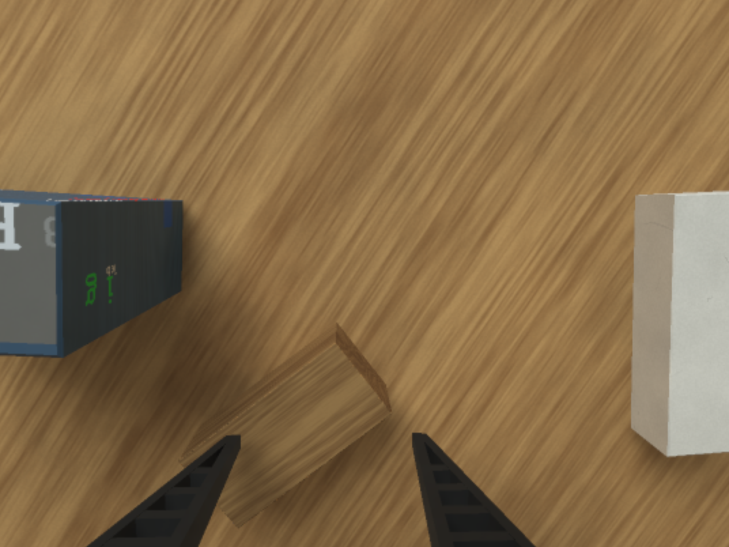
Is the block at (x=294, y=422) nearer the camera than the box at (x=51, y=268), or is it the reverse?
box

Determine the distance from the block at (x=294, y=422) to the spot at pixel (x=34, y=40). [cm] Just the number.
15.4

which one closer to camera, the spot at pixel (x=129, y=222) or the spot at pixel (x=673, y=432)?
spot at pixel (x=129, y=222)

